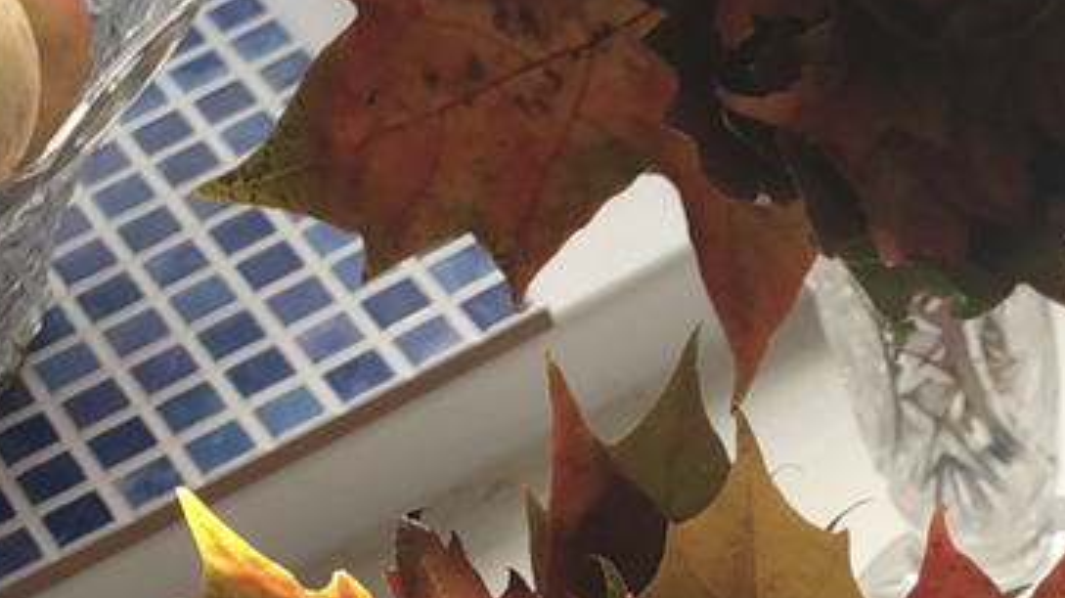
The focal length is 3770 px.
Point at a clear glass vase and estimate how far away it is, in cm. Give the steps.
Pixel: (952, 423)
Endpoints: (843, 262), (1022, 584)
Span in the image = sqrt((1022 - 843)^2 + (584 - 262)^2) = 368 px
Physical span ≈ 7.8 cm
Distance = focal length * physical span / span in the image = 3770 * 7.8 / 368 = 79.9 cm
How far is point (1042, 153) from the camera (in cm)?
61.0
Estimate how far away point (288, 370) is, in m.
0.910
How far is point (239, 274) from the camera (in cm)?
93.5
